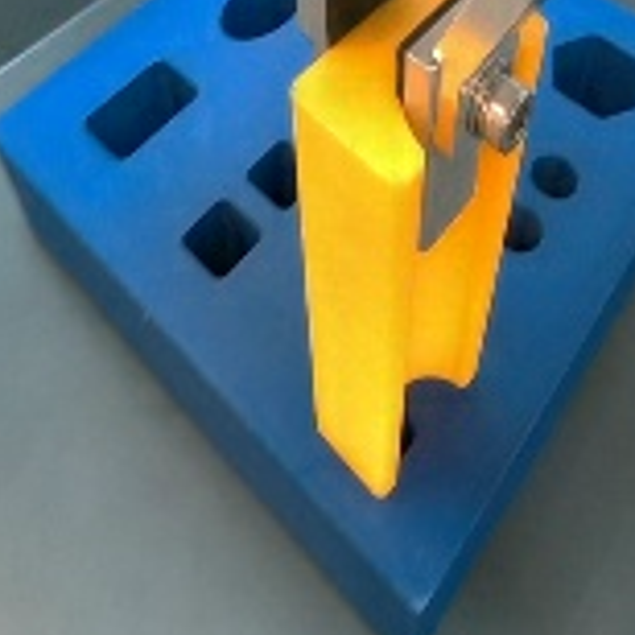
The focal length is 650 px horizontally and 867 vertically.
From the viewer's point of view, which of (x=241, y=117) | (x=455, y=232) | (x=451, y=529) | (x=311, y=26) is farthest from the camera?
(x=241, y=117)

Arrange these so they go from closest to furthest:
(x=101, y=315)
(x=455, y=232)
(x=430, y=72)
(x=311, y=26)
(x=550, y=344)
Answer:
(x=430, y=72)
(x=311, y=26)
(x=455, y=232)
(x=550, y=344)
(x=101, y=315)

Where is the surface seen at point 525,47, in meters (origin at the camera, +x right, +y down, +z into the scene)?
(0.042, -0.041, 0.126)

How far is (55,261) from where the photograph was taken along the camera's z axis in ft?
0.994

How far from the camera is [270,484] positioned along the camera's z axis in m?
0.221

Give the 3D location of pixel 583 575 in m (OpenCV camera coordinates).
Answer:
(0.094, 0.069, 0.223)

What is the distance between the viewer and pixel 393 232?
0.120m

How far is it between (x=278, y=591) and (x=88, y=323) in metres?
0.125

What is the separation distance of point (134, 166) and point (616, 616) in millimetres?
217

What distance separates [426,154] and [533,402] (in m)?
0.103

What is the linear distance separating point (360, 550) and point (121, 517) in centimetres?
10.5

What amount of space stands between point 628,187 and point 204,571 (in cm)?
19.1

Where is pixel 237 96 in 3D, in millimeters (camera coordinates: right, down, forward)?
(-33, -70, 271)

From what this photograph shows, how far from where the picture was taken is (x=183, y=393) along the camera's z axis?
0.246 meters

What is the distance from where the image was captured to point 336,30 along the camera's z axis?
12.7cm

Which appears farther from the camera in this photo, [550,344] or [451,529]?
[550,344]

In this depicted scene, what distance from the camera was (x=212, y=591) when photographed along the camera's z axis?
0.230 m

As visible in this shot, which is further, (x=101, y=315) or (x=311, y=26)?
(x=101, y=315)

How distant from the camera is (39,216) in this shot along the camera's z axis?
28.1 centimetres

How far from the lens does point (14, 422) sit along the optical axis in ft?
0.873

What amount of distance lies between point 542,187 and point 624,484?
0.093m

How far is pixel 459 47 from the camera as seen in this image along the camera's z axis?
107mm

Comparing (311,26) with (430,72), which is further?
(311,26)
